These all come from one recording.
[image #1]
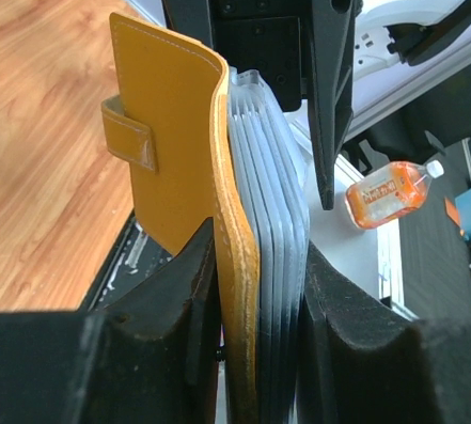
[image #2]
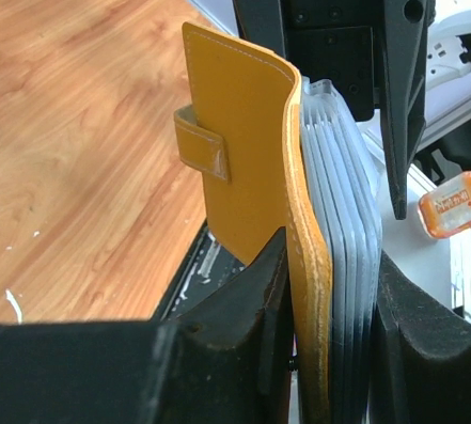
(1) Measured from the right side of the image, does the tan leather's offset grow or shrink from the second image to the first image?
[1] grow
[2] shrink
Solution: [1] grow
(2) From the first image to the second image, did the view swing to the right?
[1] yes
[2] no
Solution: [2] no
